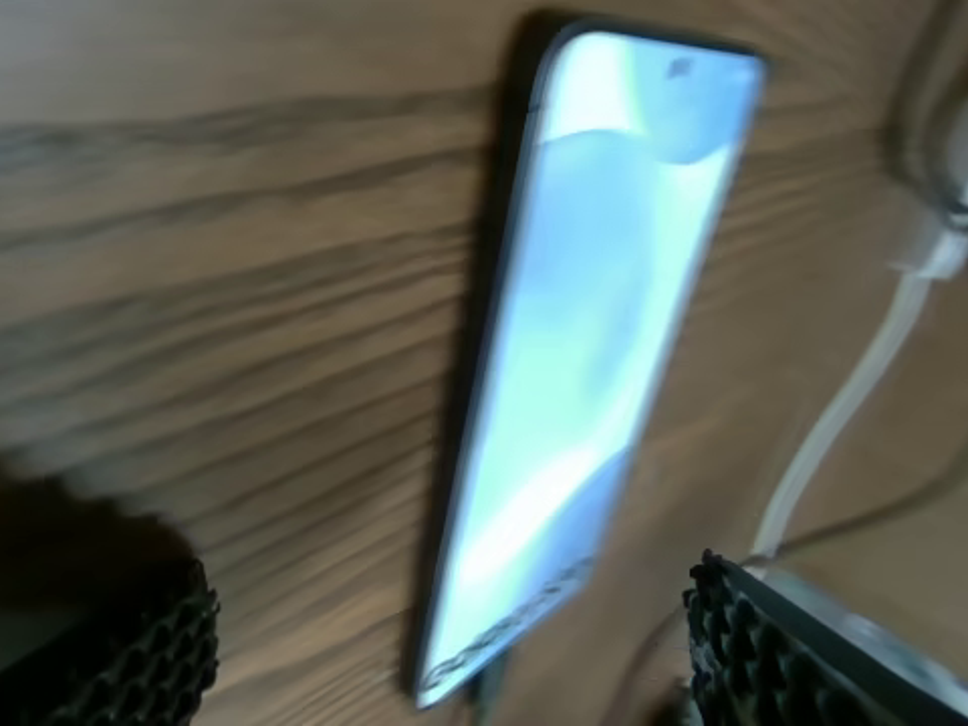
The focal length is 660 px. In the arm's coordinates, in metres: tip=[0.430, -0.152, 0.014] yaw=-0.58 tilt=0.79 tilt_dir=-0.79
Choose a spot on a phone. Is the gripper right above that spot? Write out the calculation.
Phone: at (626, 111)
Going straight down, the gripper lands at: (324, 504)
Gap right in the image ≈ 0.058 m
Gap up in the image ≈ 0.055 m
Image right, in the arm's axes = (cos(yaw), sin(yaw)) = (cos(-0.58), sin(-0.58)) = (0.836, -0.548)
Image up, in the arm's axes = (-sin(yaw), cos(yaw)) = (0.548, 0.836)
Move = gap right × image right + gap up × image up = 0.058 × (0.836, -0.548) + 0.055 × (0.548, 0.836) = (0.079, 0.014) m
Target = tip + move = (0.430, -0.152) + (0.079, 0.014) = (0.509, -0.138) m
Length of the move = √(0.079² + 0.014²) = 0.080 m
Lined up (within 0.02 m)? 0.080 ≥ 0.02, so no
